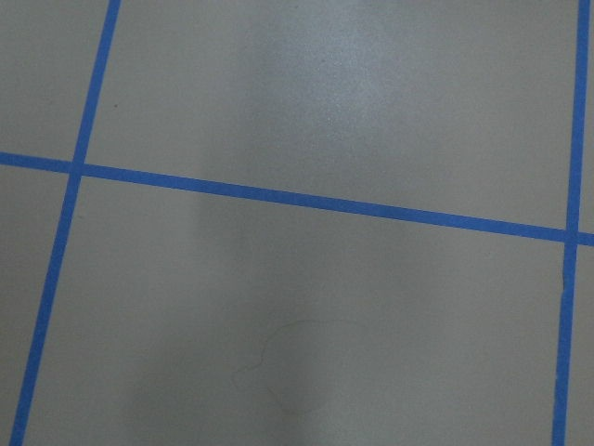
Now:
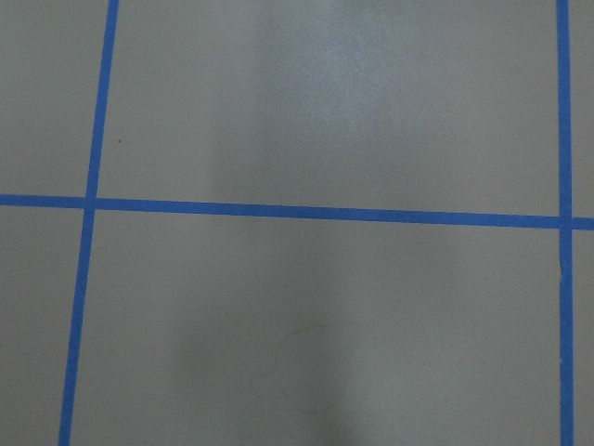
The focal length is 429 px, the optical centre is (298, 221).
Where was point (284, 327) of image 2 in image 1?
[273, 319]
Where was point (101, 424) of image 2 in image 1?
[63, 408]
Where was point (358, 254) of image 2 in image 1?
[358, 249]
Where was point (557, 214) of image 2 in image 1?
[563, 227]
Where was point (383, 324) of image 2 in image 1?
[378, 325]
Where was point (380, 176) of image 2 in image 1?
[388, 170]
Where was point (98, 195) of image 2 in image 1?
[87, 161]
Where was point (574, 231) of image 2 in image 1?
[579, 246]
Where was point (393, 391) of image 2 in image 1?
[382, 396]
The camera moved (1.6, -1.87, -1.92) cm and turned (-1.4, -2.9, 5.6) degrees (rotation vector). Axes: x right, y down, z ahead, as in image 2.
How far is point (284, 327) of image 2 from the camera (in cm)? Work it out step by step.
Match in image 1: (273, 319)
Lens distortion: small
Without the rotation = (273, 319) rotated by (1.4, 2.9, -5.6) degrees = (304, 309)
Disparity in x = 304 - 284 = 20 px
Pixels from centre = 304 - 298 = 6 px
Depth = (focal length × move right - pixels from centre × move ahead) / disparity = (429 × 1.6 - 6 × (-1.92)) / 20 = (686.4 - (-11.52)) / 20 = 697.92 / 20 = 34.9 cm
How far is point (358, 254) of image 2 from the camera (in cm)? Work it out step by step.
Match in image 1: (358, 249)
Lens distortion: small
Without the rotation = (358, 249) rotated by (1.4, 2.9, -5.6) degrees = (382, 232)
Disparity in x = 382 - 358 = 24 px
Pixels from centre = 382 - 298 = 84 px
Depth = (focal length × move right - pixels from centre × move ahead) / disparity = (429 × 1.6 - 84 × (-1.92)) / 24 = (686.4 - (-161.28)) / 24 = 847.68 / 24 = 35.3 cm
